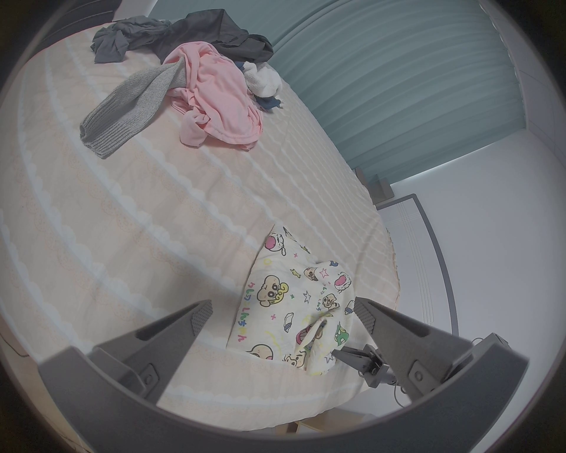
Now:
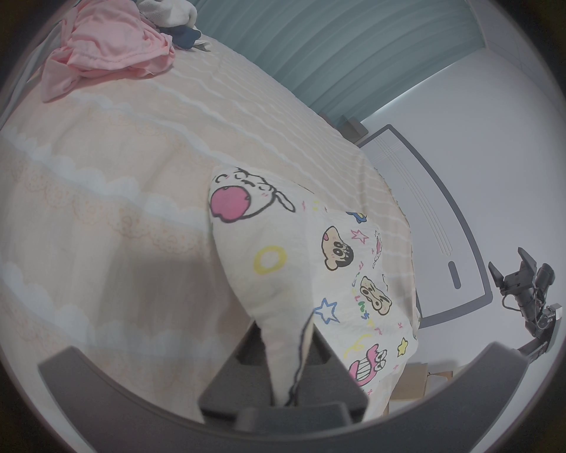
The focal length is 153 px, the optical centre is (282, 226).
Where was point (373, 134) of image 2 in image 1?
[397, 200]
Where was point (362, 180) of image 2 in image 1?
[367, 241]
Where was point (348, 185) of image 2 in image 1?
[350, 244]
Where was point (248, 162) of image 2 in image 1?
[288, 225]
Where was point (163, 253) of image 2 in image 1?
[250, 260]
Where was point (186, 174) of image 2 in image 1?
[262, 229]
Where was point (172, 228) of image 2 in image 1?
[254, 252]
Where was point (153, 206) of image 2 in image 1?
[250, 241]
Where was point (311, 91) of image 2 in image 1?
[354, 148]
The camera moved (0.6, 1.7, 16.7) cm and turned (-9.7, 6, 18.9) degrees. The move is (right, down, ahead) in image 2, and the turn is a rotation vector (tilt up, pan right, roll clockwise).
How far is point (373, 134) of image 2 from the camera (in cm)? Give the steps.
Match in image 1: (397, 200)
Lens distortion: too large to triangulate
Estimated depth ≈ 112.8 cm
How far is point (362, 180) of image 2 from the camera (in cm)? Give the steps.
Match in image 1: (367, 241)
Lens distortion: too large to triangulate
Estimated depth ≈ 59.5 cm
